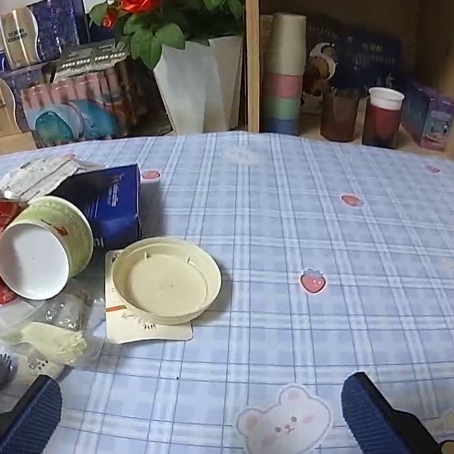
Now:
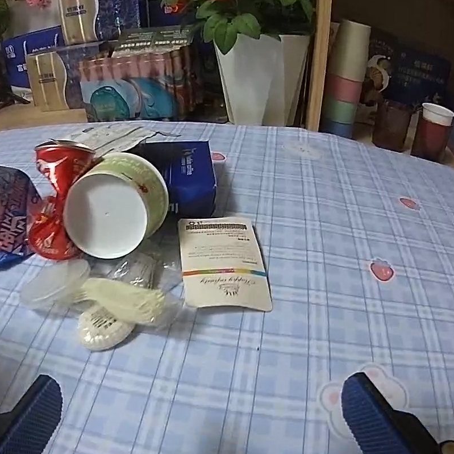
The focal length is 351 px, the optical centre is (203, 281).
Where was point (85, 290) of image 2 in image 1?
[22, 333]
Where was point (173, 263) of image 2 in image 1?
[100, 298]
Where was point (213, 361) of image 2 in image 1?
[136, 393]
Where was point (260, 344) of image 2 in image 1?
[180, 373]
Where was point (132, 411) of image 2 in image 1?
[66, 443]
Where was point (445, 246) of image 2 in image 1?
[389, 244]
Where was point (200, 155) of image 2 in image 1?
[127, 183]
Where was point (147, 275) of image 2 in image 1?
[76, 313]
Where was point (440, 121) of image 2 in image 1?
[389, 106]
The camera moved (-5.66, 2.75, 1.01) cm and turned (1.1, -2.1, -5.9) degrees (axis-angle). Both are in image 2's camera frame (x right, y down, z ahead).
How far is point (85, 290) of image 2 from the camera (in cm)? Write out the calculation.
Same point in image 1: (22, 333)
Lens distortion: too large to triangulate
Depth ~ 25.7 cm
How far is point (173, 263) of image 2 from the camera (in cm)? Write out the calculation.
Same point in image 1: (100, 298)
Lens distortion: small
Without the rotation = (100, 298) rotated by (-1.1, 2.1, 5.9) degrees = (112, 295)
Shift in x = 112 - 173 = -61 px
Pixels from centre = 112 - 203 = -91 px
Depth = (focal length * move right - pixels from centre * move ahead) / shift = (351 * (-5.66) - (-91) * 1.01) / (-61) = (-1986.66 - (-91.91)) / (-61) = -1894.75 / (-61) = 31.1 cm
